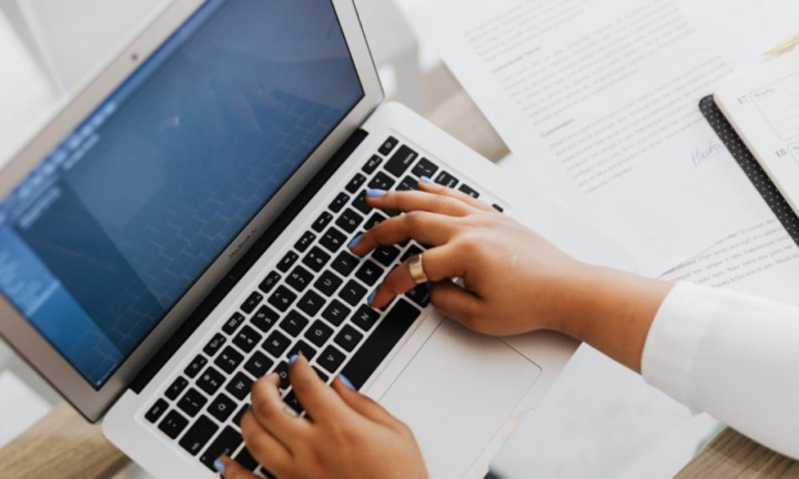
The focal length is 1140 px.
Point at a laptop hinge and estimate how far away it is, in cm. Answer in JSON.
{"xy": [246, 264], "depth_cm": 83.0}
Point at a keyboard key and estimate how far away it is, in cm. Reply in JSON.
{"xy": [381, 343], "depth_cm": 80.2}
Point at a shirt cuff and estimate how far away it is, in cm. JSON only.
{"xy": [678, 339], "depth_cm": 77.2}
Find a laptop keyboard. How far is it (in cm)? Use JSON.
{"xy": [304, 316], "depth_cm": 80.8}
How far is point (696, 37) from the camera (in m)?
0.933
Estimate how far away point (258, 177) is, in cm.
81.1
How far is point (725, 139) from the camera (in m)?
0.889
